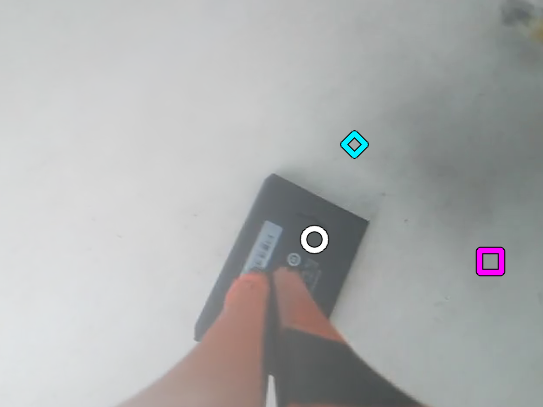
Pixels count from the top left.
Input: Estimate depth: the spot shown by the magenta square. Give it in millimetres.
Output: about 231 mm
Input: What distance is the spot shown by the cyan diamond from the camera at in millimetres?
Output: about 224 mm
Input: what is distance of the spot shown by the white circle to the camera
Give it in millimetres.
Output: about 194 mm
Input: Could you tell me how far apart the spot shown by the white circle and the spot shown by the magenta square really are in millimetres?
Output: about 105 mm
